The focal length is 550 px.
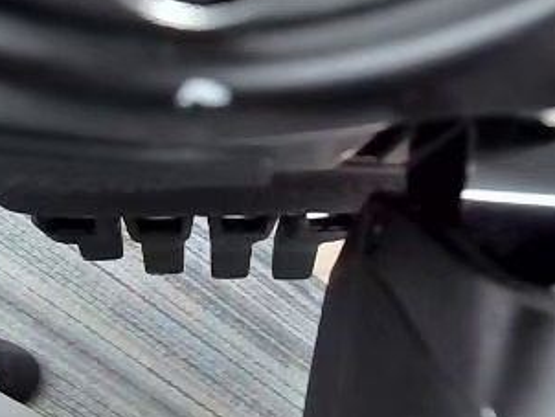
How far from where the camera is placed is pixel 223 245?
13.0cm

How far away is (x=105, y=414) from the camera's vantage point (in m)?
0.55

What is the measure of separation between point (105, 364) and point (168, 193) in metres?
0.55

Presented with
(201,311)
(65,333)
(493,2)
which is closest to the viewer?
(493,2)

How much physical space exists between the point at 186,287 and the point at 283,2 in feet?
2.01

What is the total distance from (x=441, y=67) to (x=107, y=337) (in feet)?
1.94

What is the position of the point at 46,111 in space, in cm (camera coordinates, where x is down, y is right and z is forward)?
(-0.7, -1.8, 4.2)

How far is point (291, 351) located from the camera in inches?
26.51

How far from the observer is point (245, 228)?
0.396 ft

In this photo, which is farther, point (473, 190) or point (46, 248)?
point (46, 248)

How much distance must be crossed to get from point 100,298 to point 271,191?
1.797 feet

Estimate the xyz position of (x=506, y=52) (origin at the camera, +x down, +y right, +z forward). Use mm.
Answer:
(-11, 16, 43)

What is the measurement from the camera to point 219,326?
25.20 inches

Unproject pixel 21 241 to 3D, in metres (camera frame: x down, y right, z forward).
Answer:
(0.035, -0.274, 0.564)

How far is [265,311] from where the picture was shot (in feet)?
2.21

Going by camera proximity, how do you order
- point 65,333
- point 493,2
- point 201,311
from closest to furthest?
point 493,2, point 65,333, point 201,311

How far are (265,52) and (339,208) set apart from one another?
0.05m

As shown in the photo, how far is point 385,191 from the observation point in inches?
2.62

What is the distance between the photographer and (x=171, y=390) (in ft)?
1.95

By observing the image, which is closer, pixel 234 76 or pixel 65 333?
pixel 234 76

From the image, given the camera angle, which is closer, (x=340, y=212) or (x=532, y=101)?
(x=532, y=101)

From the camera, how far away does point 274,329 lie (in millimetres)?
670

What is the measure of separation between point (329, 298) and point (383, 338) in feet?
0.06
